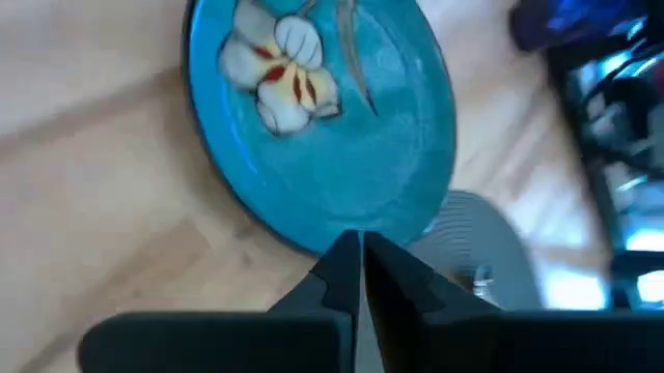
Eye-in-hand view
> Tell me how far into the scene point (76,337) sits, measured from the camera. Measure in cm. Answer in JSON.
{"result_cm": 13.1}
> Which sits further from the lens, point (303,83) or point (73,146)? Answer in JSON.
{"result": "point (303,83)"}
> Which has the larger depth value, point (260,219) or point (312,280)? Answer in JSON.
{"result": "point (260,219)"}
